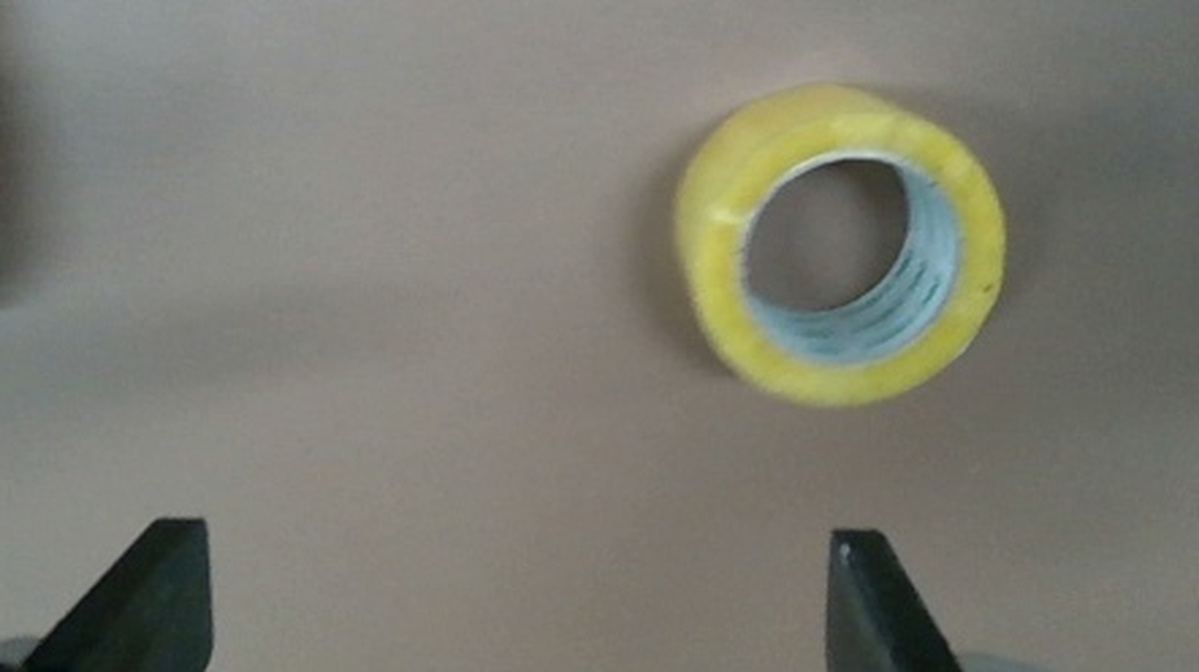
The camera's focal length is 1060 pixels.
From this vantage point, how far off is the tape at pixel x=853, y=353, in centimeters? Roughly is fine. Approximately 39 cm.
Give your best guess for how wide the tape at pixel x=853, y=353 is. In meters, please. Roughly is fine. My estimate is 0.11 m.
